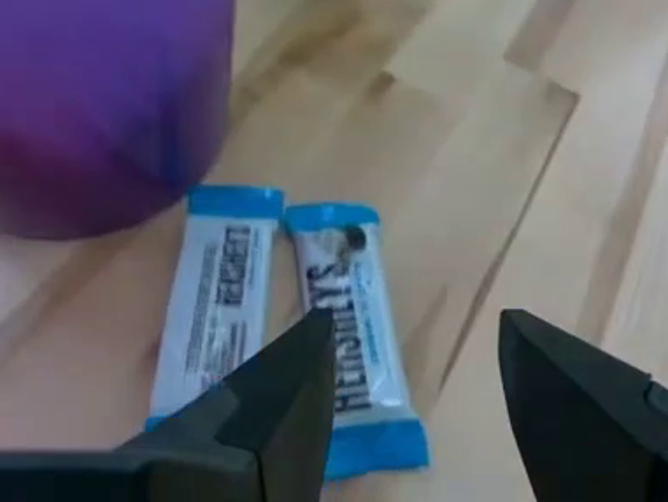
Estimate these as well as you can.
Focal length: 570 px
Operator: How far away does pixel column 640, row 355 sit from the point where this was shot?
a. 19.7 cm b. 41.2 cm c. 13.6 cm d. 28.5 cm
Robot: a
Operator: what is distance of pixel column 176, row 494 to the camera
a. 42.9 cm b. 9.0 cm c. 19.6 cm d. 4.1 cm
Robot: d
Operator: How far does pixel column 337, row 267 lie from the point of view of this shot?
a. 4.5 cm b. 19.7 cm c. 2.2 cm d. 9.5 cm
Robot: b
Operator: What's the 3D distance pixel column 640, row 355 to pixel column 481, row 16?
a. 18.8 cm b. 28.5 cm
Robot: a
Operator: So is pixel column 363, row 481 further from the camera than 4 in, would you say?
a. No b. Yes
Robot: b
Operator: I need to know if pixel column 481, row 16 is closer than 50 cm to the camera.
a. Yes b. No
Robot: a
